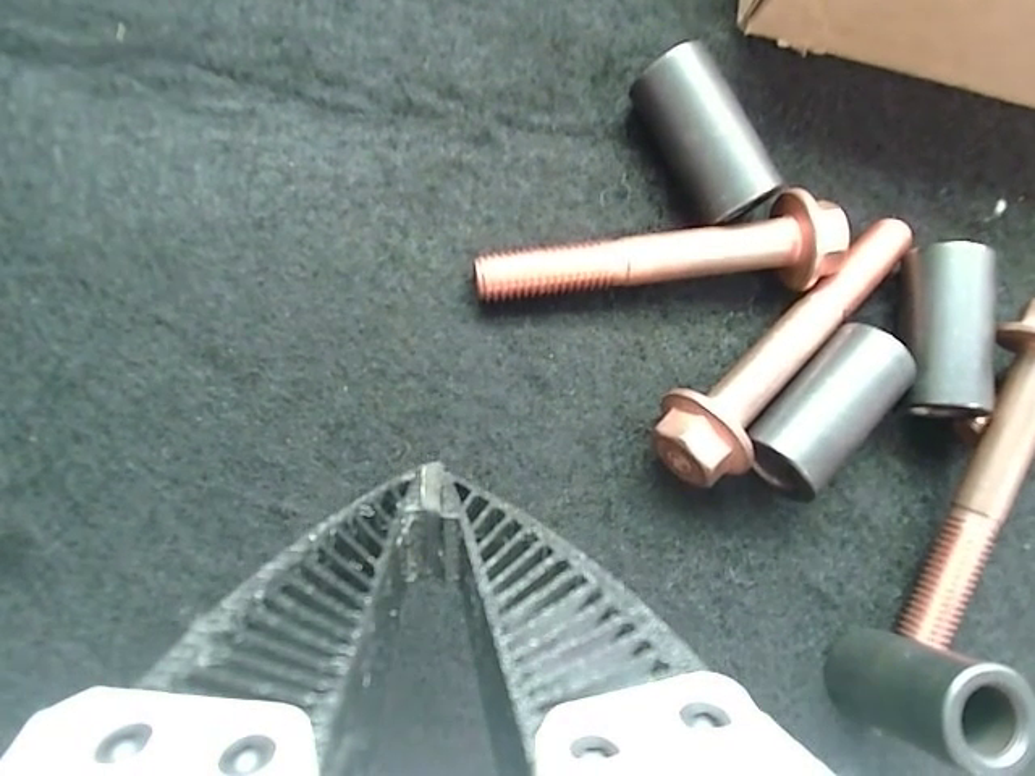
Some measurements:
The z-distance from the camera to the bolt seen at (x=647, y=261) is 6 inches.
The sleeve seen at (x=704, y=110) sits 6 inches from the camera.
